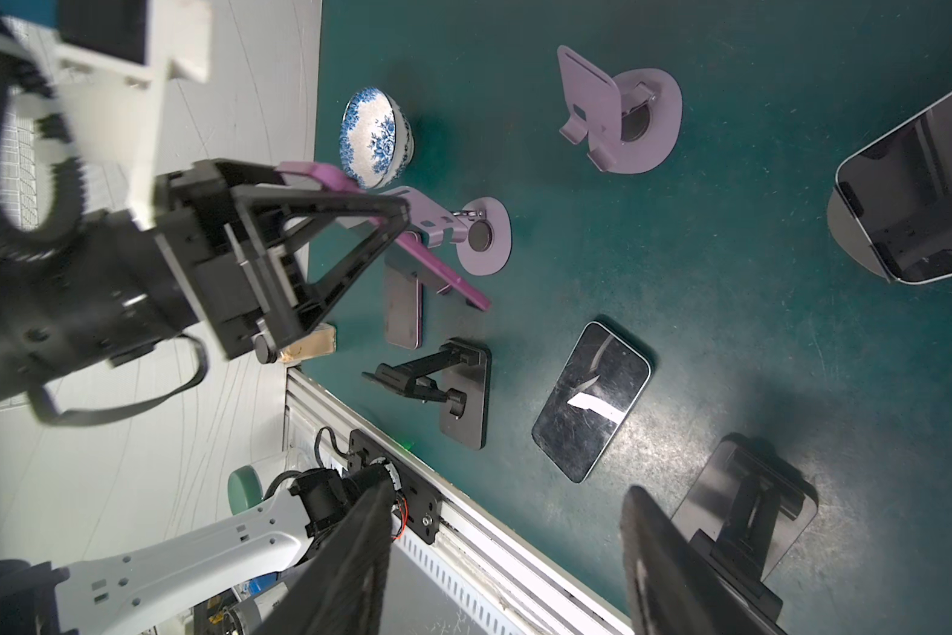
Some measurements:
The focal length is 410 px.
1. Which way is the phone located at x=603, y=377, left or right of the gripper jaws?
right
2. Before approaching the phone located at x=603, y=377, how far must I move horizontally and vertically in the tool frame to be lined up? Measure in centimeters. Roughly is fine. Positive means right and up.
[10, -16]
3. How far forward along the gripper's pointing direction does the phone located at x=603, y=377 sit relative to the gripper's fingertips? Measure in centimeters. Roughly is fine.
24
